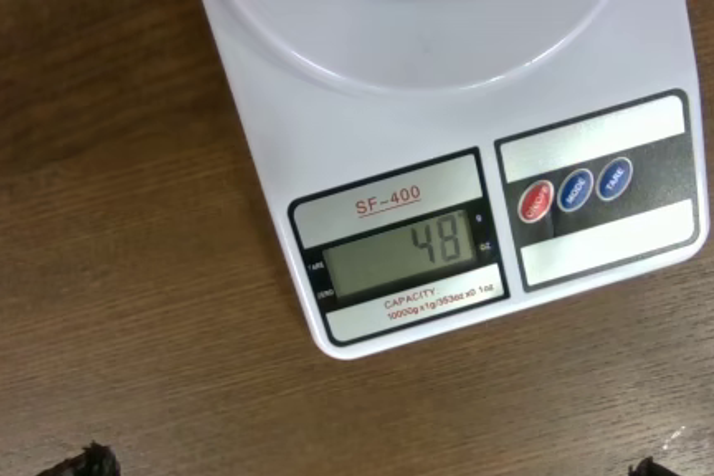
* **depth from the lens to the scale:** 18 cm
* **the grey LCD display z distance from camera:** 19 cm
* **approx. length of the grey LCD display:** 5 cm
